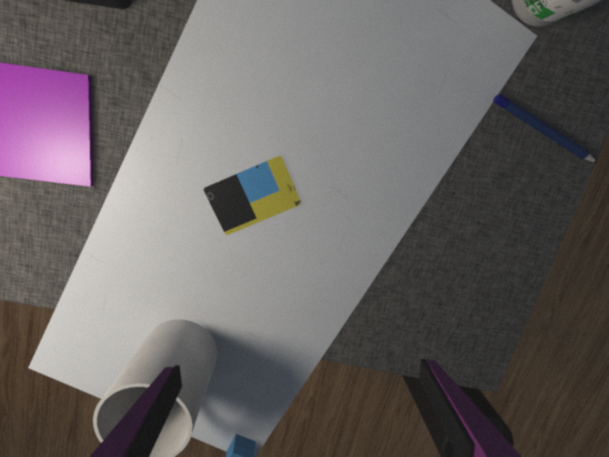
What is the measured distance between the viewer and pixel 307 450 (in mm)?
1250

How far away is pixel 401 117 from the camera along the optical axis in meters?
0.338

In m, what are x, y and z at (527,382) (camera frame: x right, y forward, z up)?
(0.785, 1.216, -0.544)

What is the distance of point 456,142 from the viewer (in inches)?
13.65

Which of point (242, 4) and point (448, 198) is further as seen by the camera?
point (448, 198)

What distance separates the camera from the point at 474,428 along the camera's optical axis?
92mm

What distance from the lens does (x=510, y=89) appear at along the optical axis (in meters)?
0.337

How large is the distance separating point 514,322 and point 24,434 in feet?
5.108

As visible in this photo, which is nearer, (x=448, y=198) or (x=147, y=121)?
(x=147, y=121)

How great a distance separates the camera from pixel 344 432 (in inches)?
48.66

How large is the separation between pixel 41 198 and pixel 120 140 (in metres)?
0.102

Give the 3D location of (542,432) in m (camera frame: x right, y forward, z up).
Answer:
(0.878, 1.272, -0.750)

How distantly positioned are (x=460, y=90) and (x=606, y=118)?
15.5 cm

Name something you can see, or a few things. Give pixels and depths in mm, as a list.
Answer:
- block (241, 447): 409 mm
- card (252, 195): 351 mm
- tile (46, 125): 322 mm
- mug (145, 368): 300 mm
- pen (542, 127): 338 mm

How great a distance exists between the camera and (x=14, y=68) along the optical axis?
31.0cm

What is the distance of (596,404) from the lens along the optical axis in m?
1.252

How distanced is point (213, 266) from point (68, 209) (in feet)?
0.505
